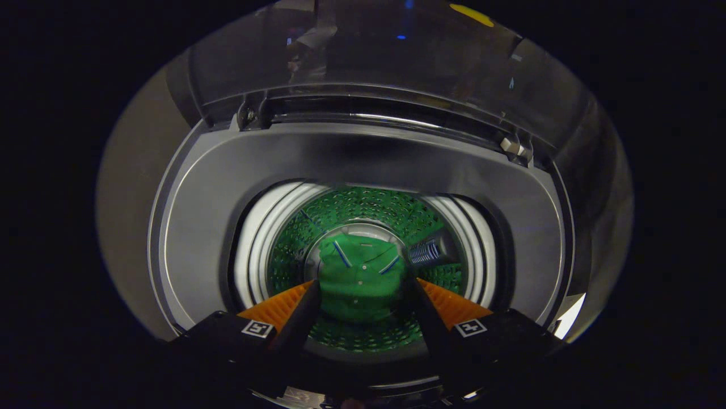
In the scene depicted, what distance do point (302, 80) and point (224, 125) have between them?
95mm

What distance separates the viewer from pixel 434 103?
114mm

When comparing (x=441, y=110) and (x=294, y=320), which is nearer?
(x=294, y=320)

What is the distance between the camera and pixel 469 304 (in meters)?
0.096

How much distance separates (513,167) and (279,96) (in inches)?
8.46

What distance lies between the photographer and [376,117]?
130 mm

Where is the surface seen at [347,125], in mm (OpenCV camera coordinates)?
(-14, -71, 120)

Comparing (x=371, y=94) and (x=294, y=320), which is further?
(x=371, y=94)

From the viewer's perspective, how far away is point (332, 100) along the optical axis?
11.7cm

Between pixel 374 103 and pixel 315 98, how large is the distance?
0.046 metres

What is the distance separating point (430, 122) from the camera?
0.428 feet

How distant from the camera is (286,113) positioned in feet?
0.409

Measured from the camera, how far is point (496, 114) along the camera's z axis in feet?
0.358

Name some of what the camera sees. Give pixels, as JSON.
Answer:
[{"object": "drum", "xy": [295, 238]}, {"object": "grey ribbed block", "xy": [431, 250]}, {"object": "top-loading washing machine", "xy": [363, 165]}]

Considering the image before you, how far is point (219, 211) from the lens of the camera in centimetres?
13.6

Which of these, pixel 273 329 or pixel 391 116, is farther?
pixel 391 116

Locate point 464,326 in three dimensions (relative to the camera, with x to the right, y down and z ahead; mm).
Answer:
(48, 65, 66)

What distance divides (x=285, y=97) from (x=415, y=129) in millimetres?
109
